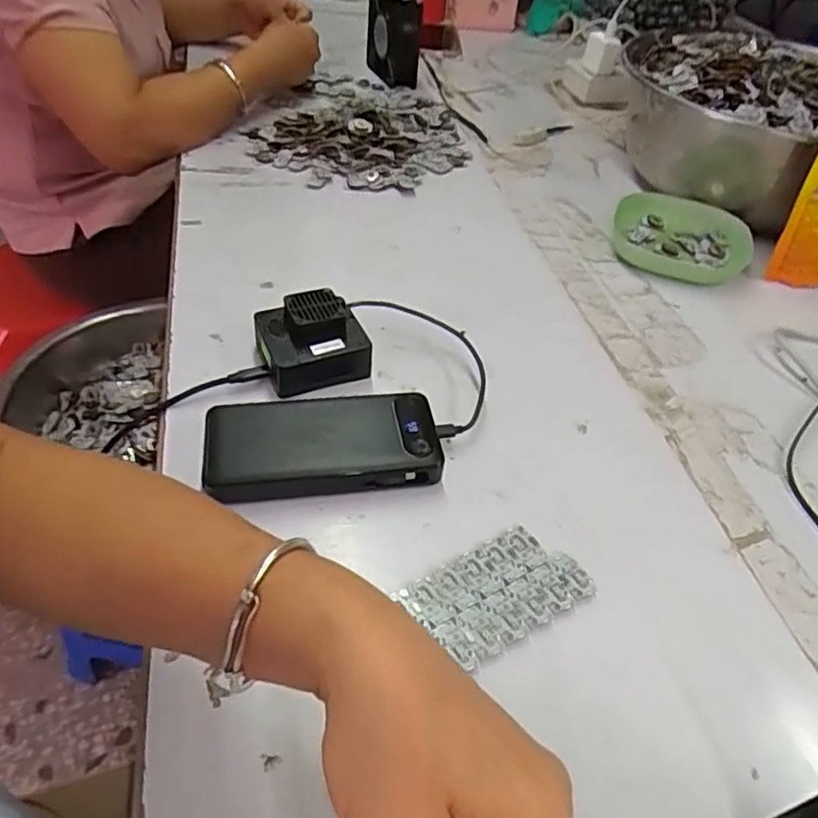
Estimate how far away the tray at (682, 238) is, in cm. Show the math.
Endpoints: (612, 222), (753, 257)
Physical size ≈ 16.0 cm
Size in pixels = √((753 − 612)² + (257 − 222)²) = 145 px
Focal length ≈ 640 px
Distance = focal length × physical size / size in pixels = 640 × 16.0 / 145 = 70.6 cm
